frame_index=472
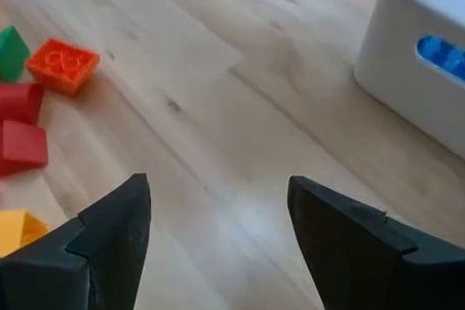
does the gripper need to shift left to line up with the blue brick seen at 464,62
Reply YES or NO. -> NO
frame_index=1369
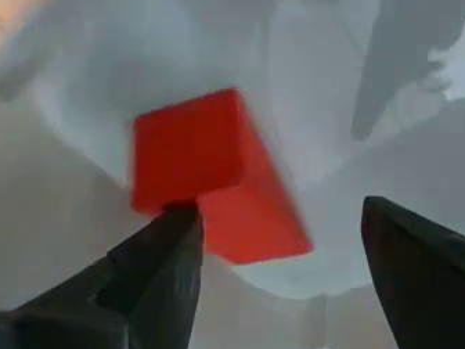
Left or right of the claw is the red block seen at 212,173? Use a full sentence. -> Horizontally, the red block seen at 212,173 is offset from the gripper to the left.
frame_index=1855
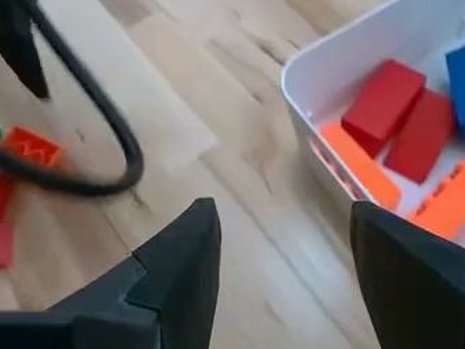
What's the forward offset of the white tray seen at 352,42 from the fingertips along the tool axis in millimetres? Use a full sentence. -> The axial distance from the jaws to the white tray seen at 352,42 is 191 millimetres.
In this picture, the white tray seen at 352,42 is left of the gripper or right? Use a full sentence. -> To center on the white tray seen at 352,42, the arm must translate right.
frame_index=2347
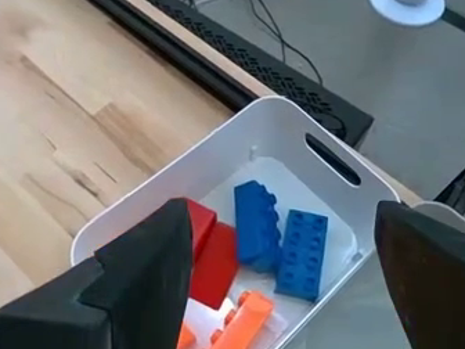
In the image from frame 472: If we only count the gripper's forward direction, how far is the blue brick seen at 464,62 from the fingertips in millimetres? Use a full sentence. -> Along the tool axis, the blue brick seen at 464,62 sits beyond the tool tip by 84 millimetres.
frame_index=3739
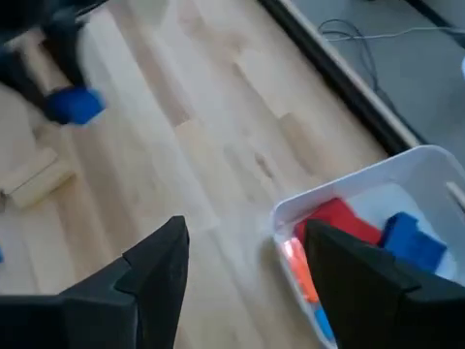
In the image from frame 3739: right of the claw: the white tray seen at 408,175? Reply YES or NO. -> YES
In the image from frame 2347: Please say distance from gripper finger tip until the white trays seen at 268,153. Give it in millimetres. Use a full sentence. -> The white trays seen at 268,153 is located 297 millimetres from the end effector's fingertips.
